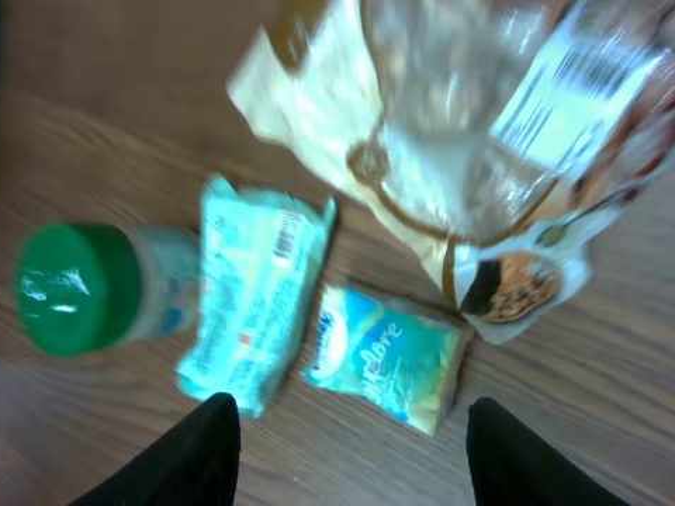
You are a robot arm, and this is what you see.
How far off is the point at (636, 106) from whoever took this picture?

15.8cm

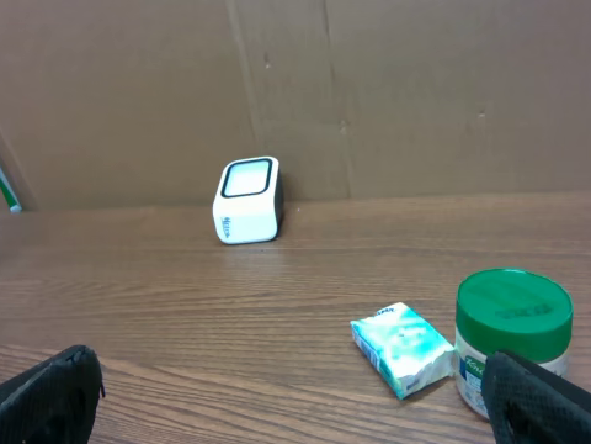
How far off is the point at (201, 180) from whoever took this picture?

73.4cm

